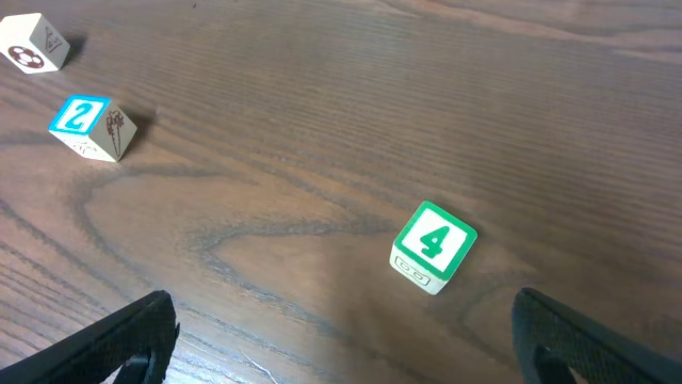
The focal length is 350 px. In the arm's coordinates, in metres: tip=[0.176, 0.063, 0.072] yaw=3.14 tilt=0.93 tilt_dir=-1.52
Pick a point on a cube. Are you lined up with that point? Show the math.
Cube: at (34, 46)
Where the gripper would land, going straight down: (351, 345)
Offset right in the picture ≈ -0.232 m
Offset up in the picture ≈ 0.202 m
Picture right, in the arm's axes = (cos(yaw), sin(yaw)) = (cos(3.14), sin(3.14)) = (-1.000, 0.002)
Picture up, in the arm's axes = (-sin(yaw), cos(yaw)) = (-0.002, -1.000)
Move = offset right × picture right + offset up × picture up = -0.232 × (-1.000, 0.002) + 0.202 × (-0.002, -1.000) = (0.232, -0.202) m
New position = tip + move = (0.176, 0.063) + (0.232, -0.202) = (0.408, -0.139) m
Distance to move = √(0.232² + (-0.202)²) = 0.308 m
Lined up (within 0.02 m)? 0.308 ≥ 0.02, so no
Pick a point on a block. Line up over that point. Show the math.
Block: at (434, 240)
Where the gripper would land, going straight down: (351, 345)
Offset right in the picture ≈ 0.040 m
Offset up in the picture ≈ 0.042 m
Picture right, in the arm's axes = (cos(yaw), sin(yaw)) = (cos(3.14), sin(3.14)) = (-1.000, 0.002)
Picture up, in the arm's axes = (-sin(yaw), cos(yaw)) = (-0.002, -1.000)
Move = offset right × picture right + offset up × picture up = 0.040 × (-1.000, 0.002) + 0.042 × (-0.002, -1.000) = (-0.040, -0.042) m
New position = tip + move = (0.176, 0.063) + (-0.040, -0.042) = (0.136, 0.021) m
Distance to move = √((-0.040)² + (-0.042)²) = 0.058 m
Lined up to begin with (within 0.02 m)? 0.058 ≥ 0.02, so no
